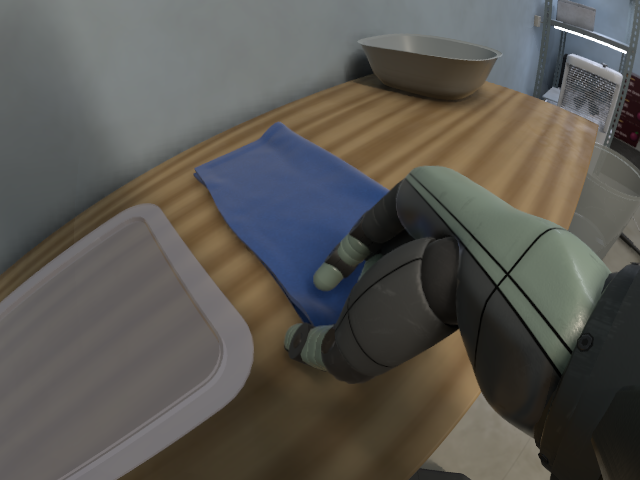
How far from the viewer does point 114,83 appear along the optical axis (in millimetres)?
365

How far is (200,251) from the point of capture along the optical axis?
310 millimetres

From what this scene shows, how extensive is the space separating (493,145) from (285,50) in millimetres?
424

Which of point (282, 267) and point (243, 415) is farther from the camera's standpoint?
point (282, 267)

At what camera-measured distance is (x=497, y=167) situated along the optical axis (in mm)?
364

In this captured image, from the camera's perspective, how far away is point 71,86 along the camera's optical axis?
31.9 cm

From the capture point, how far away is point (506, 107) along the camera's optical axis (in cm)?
51.4

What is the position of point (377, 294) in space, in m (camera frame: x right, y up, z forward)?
(0.018, -0.017, 0.098)

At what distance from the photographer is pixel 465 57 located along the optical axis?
22.96 inches

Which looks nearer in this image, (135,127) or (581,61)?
(135,127)

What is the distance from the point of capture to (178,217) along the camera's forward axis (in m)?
0.36

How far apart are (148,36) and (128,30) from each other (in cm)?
3.6

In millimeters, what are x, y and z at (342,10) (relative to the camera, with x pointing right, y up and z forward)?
(50, 509, 563)

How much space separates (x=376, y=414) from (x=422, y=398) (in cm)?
3.3

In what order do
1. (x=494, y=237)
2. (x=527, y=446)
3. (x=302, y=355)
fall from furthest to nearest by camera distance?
(x=527, y=446), (x=302, y=355), (x=494, y=237)

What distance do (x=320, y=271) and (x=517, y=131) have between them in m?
0.45

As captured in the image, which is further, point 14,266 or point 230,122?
point 230,122

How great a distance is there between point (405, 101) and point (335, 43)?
22.4cm

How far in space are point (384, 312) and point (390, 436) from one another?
12.9cm

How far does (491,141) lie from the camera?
1.360 ft

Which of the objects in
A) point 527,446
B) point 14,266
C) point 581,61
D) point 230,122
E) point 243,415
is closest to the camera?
point 243,415

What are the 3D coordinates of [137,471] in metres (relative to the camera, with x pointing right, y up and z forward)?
(-0.132, -0.167, 0.155)

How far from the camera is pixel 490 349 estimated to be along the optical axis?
0.211ft
